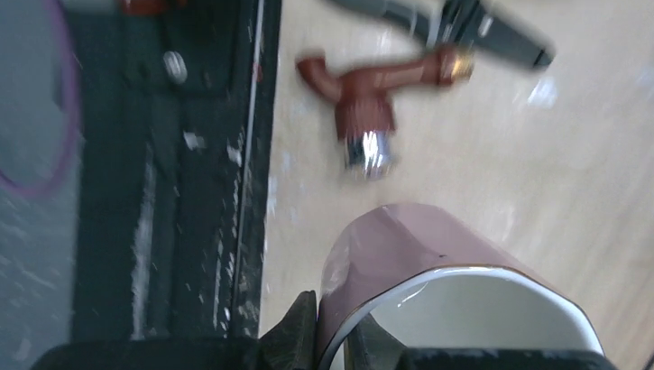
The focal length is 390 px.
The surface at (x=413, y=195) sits 267 millimetres from the camera.
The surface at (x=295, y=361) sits 76 millimetres from the camera.
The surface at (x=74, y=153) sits 268 millimetres from the camera.
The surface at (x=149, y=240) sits 269 millimetres from the camera.
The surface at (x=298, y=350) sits 83 millimetres from the camera.
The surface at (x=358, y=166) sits 241 millimetres from the camera.
